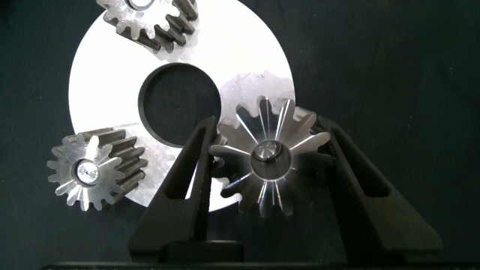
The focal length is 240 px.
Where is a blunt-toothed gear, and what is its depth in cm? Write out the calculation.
Location: (99, 164)
Endpoints: (90, 131), (103, 202)
Size in pixels = sqrt((103 - 90)**2 + (202 - 131)**2) = 72 px
True size ~ 3.9 cm
Depth = focal length * true size / size in pixels = 240 * 3.9 / 72 = 13.0 cm
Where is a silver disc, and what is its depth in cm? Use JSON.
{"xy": [232, 48], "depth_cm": 14.1}
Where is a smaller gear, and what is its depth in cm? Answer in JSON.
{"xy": [152, 22], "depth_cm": 11.7}
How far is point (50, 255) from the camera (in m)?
0.176
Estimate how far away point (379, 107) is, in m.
0.148
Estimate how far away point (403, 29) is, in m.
0.142
